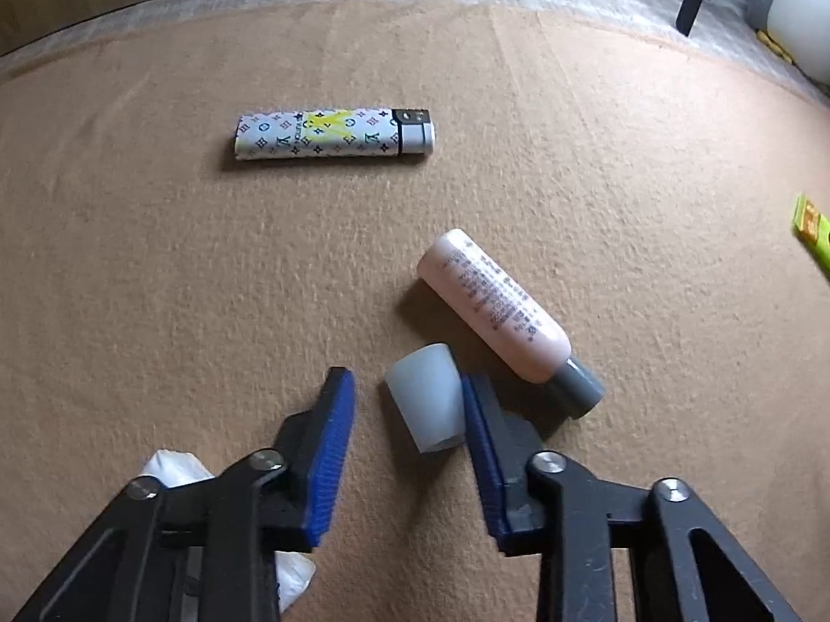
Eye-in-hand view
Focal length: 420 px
Between the small translucent white cap at pixel 425,382 and the patterned lighter at pixel 330,131, what's the distance? Round it.

Roughly 4 in.

Who's closer to the camera, the small translucent white cap at pixel 425,382 or the patterned lighter at pixel 330,131?

The small translucent white cap.

Depth reading at the pink bottle at pixel 524,335? Round it.

Roughly 5 in.

